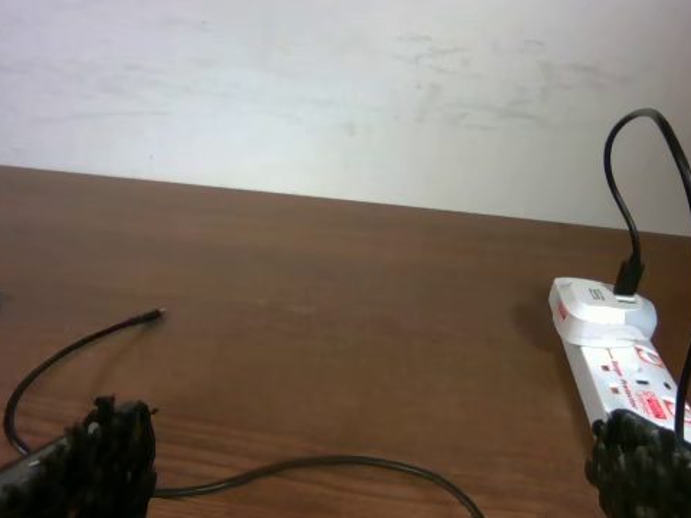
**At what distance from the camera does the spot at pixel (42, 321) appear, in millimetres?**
392 mm

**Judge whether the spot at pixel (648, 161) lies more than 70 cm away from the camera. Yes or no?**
no

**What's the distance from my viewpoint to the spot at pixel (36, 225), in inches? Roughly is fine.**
21 in

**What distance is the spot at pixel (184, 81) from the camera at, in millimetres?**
593 mm

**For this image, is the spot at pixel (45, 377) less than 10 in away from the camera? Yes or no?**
no

